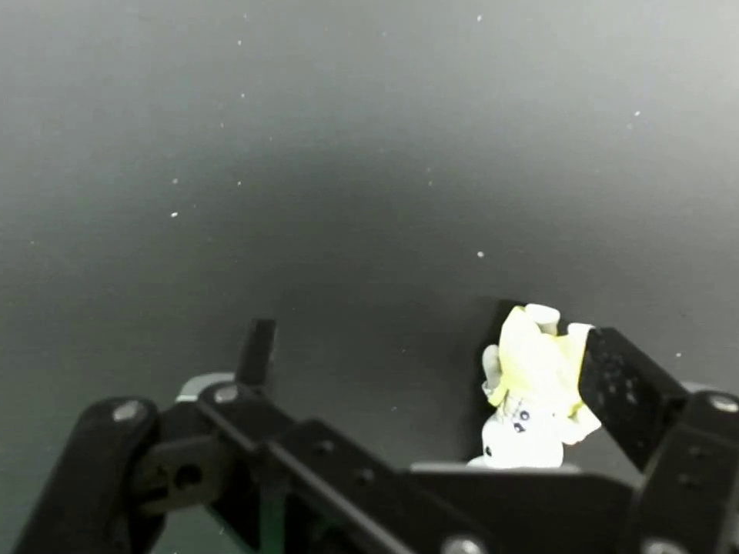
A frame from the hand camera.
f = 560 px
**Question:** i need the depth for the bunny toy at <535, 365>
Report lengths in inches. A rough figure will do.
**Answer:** approximately 9 inches

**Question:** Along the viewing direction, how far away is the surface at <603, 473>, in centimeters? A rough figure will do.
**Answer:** approximately 28 centimeters

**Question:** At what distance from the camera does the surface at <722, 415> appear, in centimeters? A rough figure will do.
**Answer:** approximately 12 centimeters

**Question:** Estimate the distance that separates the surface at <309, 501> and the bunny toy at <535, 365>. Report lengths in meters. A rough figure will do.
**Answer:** approximately 0.15 meters

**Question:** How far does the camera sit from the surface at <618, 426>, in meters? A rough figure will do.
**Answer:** approximately 0.14 meters

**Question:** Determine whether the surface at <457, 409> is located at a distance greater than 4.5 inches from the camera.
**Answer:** yep

